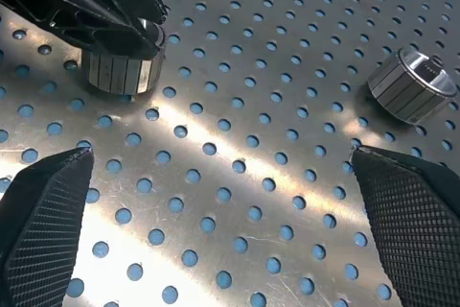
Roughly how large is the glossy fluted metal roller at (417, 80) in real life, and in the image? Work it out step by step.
True size ≈ 3.7 cm
Opposite edges: (386, 109), (440, 60)
Apparent size = √((440 - 386)² + (109 - 60)²) = 73 px
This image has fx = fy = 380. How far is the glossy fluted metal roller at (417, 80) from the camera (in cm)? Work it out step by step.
Depth = focal length · true size / apparent size = 380 · 3.7 / 73 = 19.3 cm
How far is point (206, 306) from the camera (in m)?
0.141
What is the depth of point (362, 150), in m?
0.100
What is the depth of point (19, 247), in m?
0.060
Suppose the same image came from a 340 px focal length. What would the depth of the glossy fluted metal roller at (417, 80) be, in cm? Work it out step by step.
Depth = focal length · true size / apparent size = 340 · 3.7 / 73 = 17.2 cm
